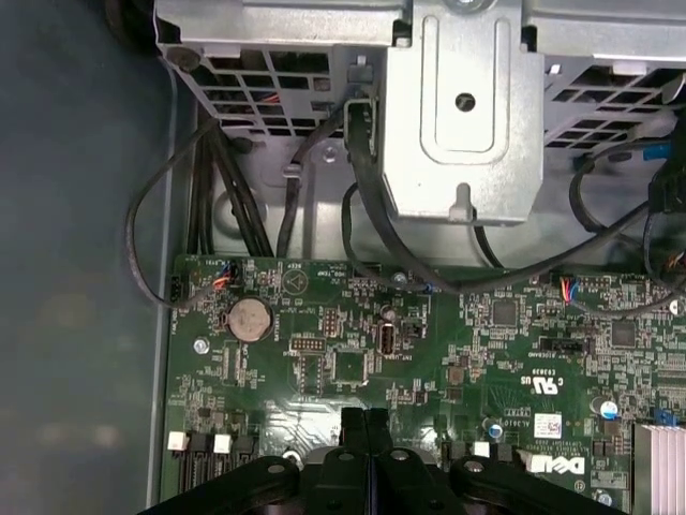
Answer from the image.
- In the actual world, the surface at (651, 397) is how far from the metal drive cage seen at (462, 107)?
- The 3D distance between the surface at (651, 397) and the metal drive cage seen at (462, 107) comes to 0.175 meters.
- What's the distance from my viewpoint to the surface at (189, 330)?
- In this image, the depth of the surface at (189, 330) is roughly 0.206 meters.
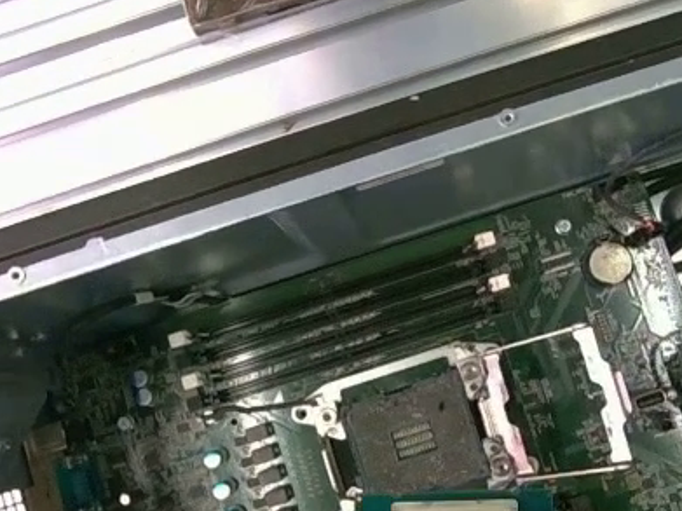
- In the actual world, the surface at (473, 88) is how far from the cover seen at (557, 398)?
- The 3D distance between the surface at (473, 88) and the cover seen at (557, 398) comes to 0.181 meters.
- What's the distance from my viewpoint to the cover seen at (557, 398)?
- In this image, the depth of the cover seen at (557, 398) is roughly 0.312 meters.
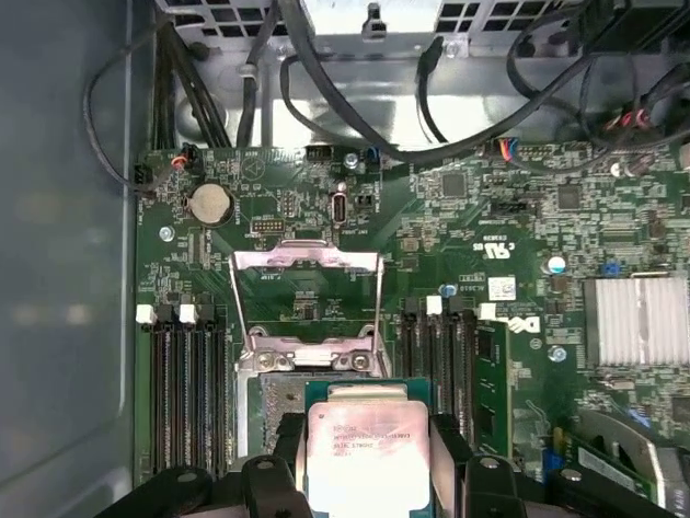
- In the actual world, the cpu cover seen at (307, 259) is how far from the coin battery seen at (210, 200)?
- The 3D distance between the cpu cover seen at (307, 259) and the coin battery seen at (210, 200) comes to 0.056 meters.
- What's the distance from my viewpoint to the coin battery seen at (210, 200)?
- In this image, the depth of the coin battery seen at (210, 200) is roughly 0.216 meters.
